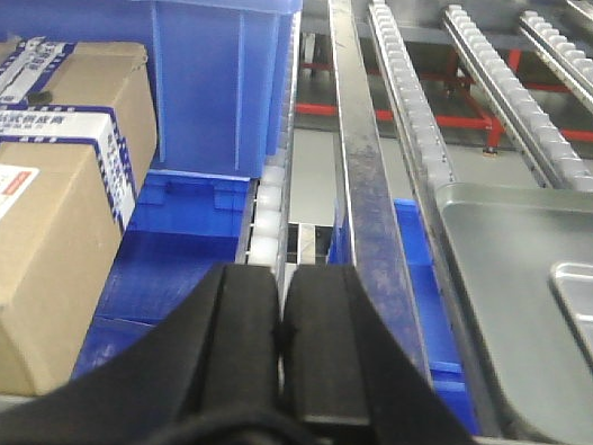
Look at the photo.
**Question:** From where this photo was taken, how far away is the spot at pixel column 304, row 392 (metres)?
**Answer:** 0.080 metres

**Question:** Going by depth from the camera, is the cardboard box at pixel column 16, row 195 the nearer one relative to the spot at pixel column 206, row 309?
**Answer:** no

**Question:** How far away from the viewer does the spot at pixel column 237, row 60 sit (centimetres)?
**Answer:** 40.1 centimetres

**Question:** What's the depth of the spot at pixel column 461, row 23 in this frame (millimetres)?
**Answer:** 1059 millimetres

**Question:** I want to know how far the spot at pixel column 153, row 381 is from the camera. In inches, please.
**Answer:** 3.0 inches

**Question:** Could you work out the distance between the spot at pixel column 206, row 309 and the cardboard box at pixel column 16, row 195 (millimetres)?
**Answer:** 213 millimetres

